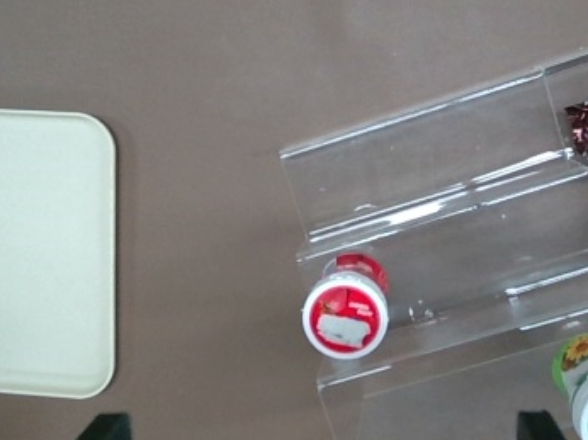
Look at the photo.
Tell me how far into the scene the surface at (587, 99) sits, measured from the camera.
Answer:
52.0 centimetres.
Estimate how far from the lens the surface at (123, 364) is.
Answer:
63.4 centimetres.
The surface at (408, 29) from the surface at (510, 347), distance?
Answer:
27.4 centimetres.
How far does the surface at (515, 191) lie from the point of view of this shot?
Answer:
53.7 centimetres.
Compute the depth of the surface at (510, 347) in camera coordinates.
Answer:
54.1 centimetres.
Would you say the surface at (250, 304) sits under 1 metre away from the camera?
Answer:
Yes.
